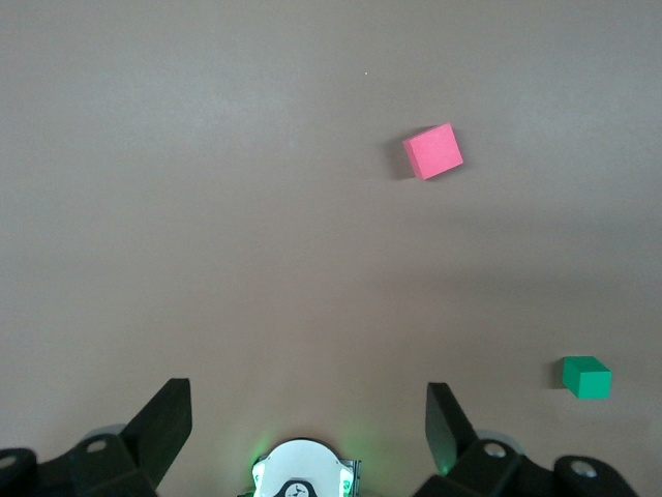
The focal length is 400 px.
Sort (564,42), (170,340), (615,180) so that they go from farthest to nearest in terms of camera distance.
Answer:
(170,340)
(615,180)
(564,42)

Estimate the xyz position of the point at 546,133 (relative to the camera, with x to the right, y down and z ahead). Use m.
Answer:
(0.320, -0.181, 0.600)

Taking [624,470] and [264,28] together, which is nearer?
[264,28]

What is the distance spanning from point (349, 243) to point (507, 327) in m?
0.307

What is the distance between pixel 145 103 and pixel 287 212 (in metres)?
0.271

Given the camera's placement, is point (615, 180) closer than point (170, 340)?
Yes

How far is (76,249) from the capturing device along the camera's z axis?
0.668 metres

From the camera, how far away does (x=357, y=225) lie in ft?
2.114

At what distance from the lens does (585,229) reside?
63.5 centimetres

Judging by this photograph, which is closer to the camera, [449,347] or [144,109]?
[144,109]

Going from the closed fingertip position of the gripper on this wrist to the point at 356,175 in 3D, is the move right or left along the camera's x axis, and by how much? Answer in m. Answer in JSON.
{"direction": "right", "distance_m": 0.045}

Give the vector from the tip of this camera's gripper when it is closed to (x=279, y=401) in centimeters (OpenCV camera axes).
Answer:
(-8.9, 20.8, 56.4)

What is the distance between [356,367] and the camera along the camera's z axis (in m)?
0.707

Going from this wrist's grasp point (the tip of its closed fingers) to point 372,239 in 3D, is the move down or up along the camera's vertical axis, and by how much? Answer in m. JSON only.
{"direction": "up", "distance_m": 0.084}

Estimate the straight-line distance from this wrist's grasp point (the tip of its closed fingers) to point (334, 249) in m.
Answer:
0.496

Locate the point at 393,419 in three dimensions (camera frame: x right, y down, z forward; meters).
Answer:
(0.109, 0.305, 0.731)

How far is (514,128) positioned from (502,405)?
0.476 metres

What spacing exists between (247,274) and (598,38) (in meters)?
0.631

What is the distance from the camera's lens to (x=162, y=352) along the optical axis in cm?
71.2

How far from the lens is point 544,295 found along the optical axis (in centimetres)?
66.4

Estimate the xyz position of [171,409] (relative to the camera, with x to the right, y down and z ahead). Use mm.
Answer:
(-54, 52, 133)

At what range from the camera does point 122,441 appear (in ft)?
0.358

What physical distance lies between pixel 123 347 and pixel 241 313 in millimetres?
228

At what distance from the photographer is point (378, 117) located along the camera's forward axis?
0.603m

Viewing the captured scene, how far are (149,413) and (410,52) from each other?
593mm

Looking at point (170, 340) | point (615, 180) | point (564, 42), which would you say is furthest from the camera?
point (170, 340)

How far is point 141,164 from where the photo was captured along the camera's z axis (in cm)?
63.0
